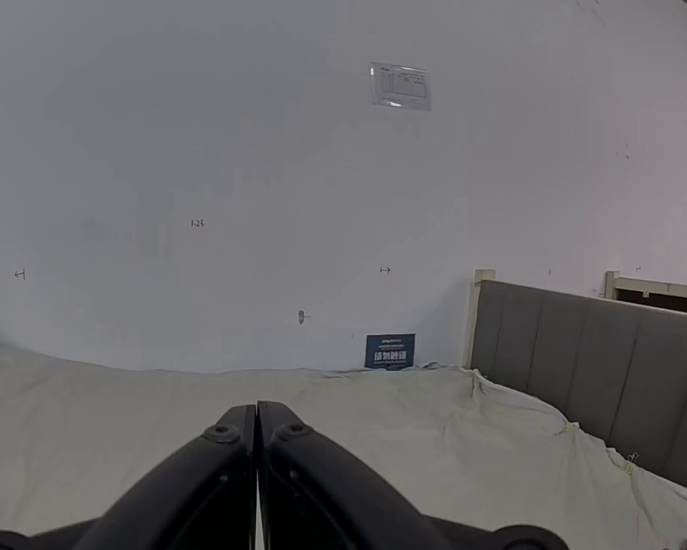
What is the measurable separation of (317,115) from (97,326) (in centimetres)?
100.9

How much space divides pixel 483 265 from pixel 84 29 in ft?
5.557

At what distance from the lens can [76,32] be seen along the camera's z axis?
2.907 feet

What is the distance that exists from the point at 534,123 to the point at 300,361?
130.3 centimetres

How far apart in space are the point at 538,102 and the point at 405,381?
4.042 feet

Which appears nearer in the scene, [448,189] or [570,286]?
[448,189]

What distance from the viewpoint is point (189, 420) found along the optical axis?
743 mm

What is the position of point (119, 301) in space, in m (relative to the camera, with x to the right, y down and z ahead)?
(-0.703, 0.097, 1.033)

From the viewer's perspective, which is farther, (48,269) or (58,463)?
(48,269)

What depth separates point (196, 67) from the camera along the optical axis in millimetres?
1020

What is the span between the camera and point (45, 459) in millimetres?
456

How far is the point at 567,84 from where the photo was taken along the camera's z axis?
4.575ft

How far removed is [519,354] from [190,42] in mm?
1398

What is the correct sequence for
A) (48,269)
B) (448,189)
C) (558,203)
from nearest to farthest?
(48,269) → (448,189) → (558,203)

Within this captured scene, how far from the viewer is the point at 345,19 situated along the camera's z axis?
1127 millimetres

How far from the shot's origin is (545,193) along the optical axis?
1.387 metres

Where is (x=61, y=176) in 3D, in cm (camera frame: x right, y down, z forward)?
(-90.8, -31.8, 94.2)

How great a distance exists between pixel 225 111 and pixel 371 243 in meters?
0.639

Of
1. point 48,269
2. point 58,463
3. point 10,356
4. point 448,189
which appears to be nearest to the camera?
point 58,463

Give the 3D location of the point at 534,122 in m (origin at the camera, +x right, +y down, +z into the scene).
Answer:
(0.819, -0.594, 1.353)

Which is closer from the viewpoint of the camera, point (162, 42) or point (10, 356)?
point (10, 356)

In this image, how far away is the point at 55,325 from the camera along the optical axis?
98.0 cm

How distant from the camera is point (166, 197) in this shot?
1.042 m
